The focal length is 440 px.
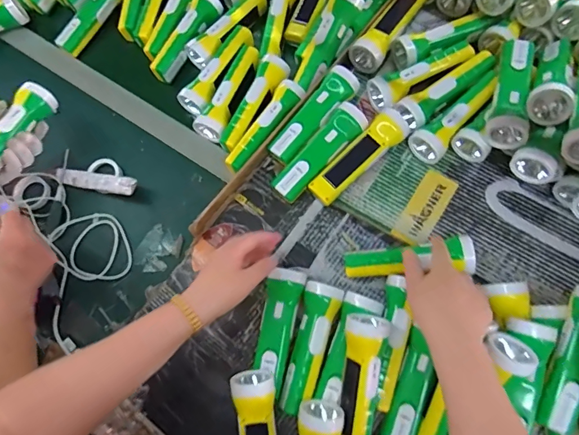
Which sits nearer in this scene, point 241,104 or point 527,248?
point 527,248

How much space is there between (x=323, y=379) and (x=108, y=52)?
0.694 meters

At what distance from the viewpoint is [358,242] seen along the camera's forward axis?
0.651 m

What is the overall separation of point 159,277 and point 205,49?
39.7 centimetres

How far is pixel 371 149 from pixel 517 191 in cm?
22.7

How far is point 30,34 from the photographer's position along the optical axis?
81.9cm

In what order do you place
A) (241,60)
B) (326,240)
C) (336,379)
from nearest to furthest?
(336,379) < (326,240) < (241,60)

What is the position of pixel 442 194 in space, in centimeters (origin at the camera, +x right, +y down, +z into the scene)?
(23.0, -3.4, 65.5)

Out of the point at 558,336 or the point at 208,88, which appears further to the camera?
the point at 208,88

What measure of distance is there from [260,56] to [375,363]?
516 mm

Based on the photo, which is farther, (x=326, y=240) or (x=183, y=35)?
(x=183, y=35)

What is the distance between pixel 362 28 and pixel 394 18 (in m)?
0.054

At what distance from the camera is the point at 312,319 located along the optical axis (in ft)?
1.896

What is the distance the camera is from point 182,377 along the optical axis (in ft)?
2.022

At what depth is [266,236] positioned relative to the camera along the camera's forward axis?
54.2 cm

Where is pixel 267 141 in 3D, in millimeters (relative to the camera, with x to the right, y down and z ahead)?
(-34, -116, 664)

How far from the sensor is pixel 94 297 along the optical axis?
662 mm

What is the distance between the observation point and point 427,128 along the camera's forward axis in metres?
0.644

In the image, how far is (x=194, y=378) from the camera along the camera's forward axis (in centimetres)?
61.5

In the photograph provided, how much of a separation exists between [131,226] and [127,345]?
312mm

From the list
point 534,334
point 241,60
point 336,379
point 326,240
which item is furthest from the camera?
point 241,60

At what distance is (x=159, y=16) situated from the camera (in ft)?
2.544

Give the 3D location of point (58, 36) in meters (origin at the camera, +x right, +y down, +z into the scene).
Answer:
(-0.417, -0.327, 0.787)
